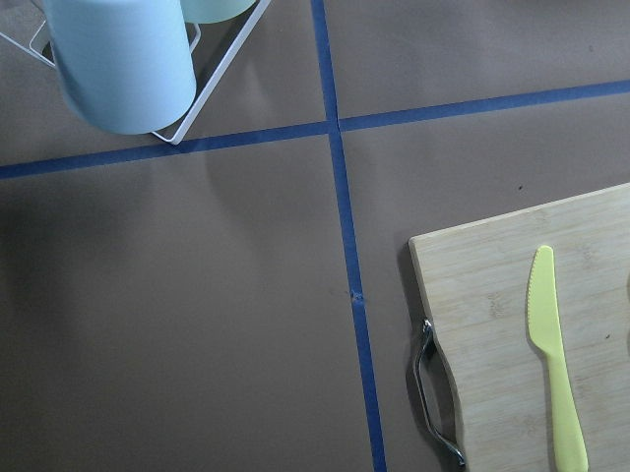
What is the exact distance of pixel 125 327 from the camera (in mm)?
345

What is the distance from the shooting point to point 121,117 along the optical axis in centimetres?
24.3

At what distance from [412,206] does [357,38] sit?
0.134 m

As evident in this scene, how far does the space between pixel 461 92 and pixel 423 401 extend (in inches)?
9.35

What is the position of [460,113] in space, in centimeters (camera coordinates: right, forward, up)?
(11.1, 35.0, 9.6)

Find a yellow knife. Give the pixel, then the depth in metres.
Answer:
(553,359), 0.336 metres

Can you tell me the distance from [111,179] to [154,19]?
16.5 centimetres

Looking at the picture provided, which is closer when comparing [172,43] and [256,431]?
[172,43]

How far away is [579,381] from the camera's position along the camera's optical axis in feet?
1.105

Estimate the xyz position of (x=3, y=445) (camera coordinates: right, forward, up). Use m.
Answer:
(-0.236, 0.343, -0.157)

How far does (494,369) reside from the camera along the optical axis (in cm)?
33.6

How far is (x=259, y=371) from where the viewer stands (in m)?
0.347

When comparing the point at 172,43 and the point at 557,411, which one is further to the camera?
the point at 557,411

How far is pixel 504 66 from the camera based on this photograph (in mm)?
350

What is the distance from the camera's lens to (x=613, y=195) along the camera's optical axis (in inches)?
13.32

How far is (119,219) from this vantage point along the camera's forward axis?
0.345 meters

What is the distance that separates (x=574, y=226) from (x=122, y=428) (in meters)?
0.369
